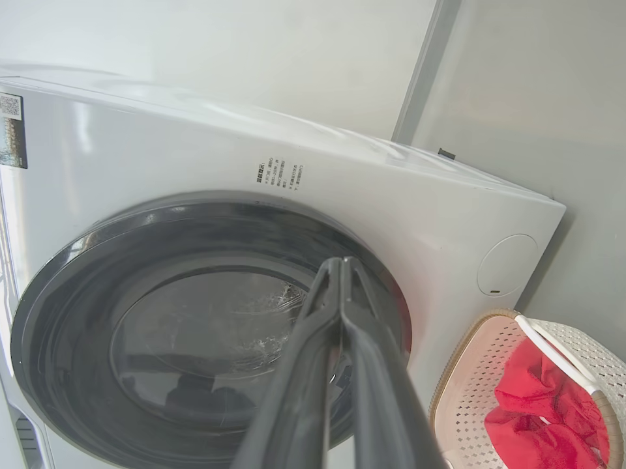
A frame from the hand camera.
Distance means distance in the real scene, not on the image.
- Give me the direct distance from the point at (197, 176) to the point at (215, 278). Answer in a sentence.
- A straight line from the point at (197, 176) to the point at (215, 278) would be 5.5 in long.
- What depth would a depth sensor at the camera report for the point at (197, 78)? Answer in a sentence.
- The point at (197, 78) has a depth from the camera of 35.6 in.
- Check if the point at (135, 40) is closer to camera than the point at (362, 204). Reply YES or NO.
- NO
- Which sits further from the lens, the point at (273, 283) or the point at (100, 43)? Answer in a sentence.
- Between the point at (100, 43) and the point at (273, 283), the more distant from the lens is the point at (100, 43).
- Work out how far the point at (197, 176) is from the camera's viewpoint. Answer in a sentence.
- The distance from the camera to the point at (197, 176) is 14.7 in.
